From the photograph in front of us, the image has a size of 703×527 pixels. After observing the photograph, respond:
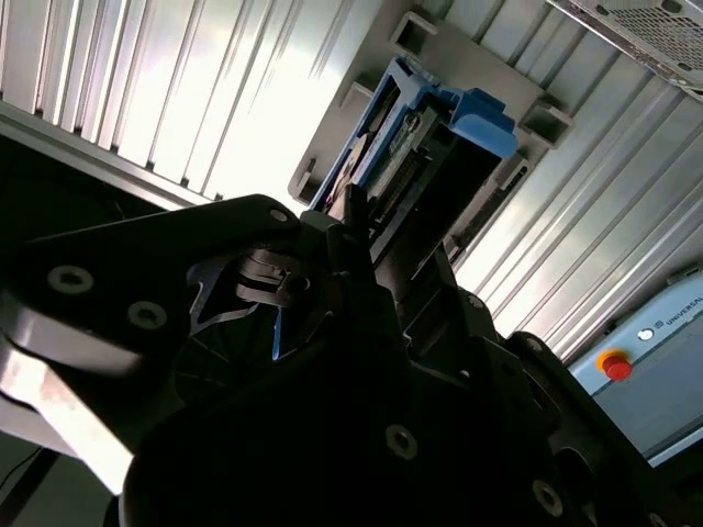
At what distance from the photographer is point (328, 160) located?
0.45 meters

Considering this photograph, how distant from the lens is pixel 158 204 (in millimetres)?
490

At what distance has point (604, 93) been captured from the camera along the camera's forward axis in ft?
1.36

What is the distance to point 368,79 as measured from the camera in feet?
1.36

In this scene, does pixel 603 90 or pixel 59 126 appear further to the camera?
pixel 59 126

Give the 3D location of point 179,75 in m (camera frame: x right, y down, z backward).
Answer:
(-0.167, -0.183, -0.423)

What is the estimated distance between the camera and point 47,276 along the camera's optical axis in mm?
68

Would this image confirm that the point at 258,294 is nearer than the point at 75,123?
Yes

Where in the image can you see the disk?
(439, 125)

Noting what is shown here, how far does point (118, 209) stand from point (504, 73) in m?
1.34

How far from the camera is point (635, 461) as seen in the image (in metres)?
0.09

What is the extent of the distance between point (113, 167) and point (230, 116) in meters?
0.15

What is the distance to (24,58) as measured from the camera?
1.382ft

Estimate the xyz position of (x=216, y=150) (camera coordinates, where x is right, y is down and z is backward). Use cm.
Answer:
(-14.1, -11.7, -45.8)

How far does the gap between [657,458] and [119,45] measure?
842mm

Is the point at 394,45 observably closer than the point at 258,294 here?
No

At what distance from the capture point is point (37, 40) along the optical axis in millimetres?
413

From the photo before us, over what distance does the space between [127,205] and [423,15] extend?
1.28 metres
